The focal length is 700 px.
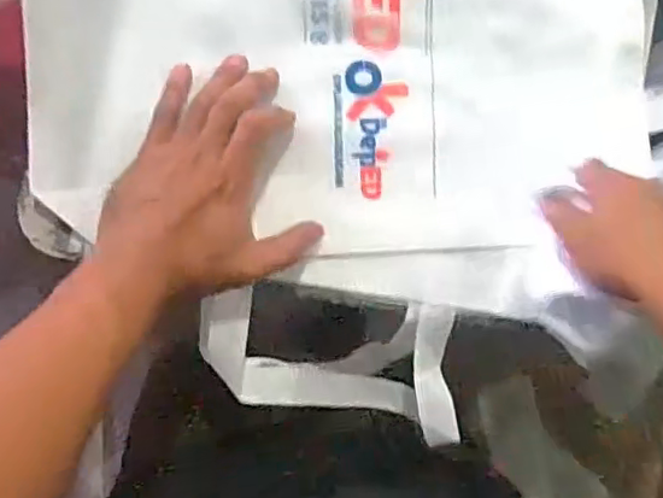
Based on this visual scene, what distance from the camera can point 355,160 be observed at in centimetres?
46.9

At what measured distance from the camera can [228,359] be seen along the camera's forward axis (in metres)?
0.483

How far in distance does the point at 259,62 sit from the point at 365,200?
117 millimetres

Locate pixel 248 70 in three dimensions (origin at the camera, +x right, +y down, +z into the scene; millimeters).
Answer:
(-54, -119, 459)

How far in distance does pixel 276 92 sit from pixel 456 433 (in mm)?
264

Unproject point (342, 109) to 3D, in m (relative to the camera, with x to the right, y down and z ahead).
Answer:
(0.008, -0.094, 0.465)

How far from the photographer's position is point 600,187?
0.439 meters

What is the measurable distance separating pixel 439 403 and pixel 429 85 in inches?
8.71

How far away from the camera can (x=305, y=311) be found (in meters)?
0.478

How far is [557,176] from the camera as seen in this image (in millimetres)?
461

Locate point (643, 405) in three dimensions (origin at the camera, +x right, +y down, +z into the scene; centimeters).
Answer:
(19.4, 9.7, 43.2)

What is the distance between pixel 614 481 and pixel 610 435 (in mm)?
27

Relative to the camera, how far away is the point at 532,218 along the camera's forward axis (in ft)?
1.522

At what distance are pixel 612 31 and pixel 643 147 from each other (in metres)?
0.085

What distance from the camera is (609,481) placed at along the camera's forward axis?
443 millimetres

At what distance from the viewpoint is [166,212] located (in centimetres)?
40.5

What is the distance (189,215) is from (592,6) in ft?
1.025

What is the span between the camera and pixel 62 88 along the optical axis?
447mm
